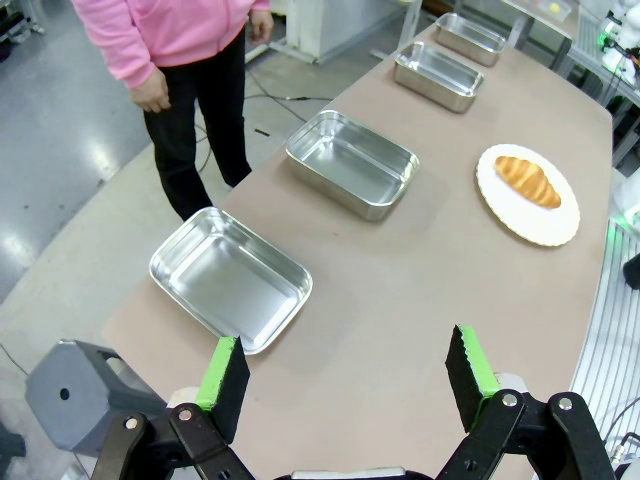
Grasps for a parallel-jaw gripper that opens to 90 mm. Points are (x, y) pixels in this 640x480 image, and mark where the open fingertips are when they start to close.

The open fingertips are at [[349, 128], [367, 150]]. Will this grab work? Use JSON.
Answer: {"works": false, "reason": "slips"}

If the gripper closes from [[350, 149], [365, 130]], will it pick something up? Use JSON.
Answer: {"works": true}

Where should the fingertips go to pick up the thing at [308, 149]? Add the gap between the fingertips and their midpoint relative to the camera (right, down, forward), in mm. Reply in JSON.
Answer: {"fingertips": [[383, 197], [404, 209]], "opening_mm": 36, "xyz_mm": [109, -61, 521]}

